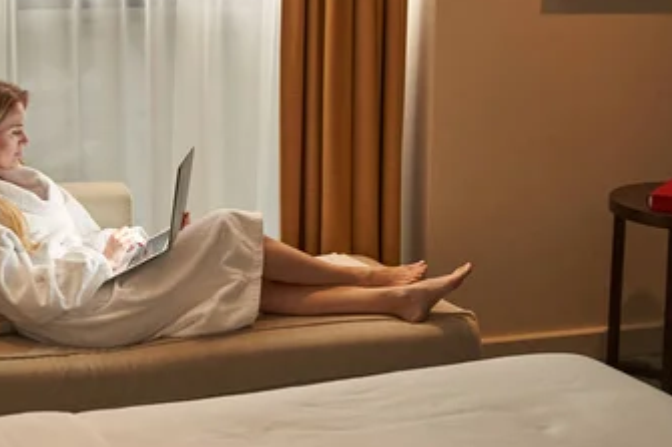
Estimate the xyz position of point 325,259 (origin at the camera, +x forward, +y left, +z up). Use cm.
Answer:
(411, 3, -10)

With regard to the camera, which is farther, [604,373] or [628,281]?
[628,281]

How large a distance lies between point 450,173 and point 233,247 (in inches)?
43.1

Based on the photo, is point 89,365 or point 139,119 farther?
point 139,119

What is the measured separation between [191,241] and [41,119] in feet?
3.08

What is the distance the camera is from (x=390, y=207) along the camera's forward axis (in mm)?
4600

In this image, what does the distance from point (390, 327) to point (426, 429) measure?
113cm

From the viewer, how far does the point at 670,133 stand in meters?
4.83

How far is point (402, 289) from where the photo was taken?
12.6 feet

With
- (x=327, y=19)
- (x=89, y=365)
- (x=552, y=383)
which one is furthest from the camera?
(x=327, y=19)

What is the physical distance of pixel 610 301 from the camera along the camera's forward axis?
4608mm

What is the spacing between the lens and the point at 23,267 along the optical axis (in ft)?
11.5

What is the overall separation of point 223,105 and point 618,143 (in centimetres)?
132

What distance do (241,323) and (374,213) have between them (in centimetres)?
104

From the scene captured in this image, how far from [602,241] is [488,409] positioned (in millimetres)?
2192

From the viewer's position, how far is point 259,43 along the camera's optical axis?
15.0 ft

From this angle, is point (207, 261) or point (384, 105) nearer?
point (207, 261)

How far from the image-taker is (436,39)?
446 centimetres

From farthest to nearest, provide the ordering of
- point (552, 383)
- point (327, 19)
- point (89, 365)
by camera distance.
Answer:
point (327, 19)
point (89, 365)
point (552, 383)

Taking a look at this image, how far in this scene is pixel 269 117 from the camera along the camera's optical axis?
4.63 m

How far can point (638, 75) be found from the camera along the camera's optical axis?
473 cm

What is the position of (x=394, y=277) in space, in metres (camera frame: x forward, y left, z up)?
(3.97, -0.16, -0.15)

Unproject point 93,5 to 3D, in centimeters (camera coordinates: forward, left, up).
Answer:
(433, 75, 68)
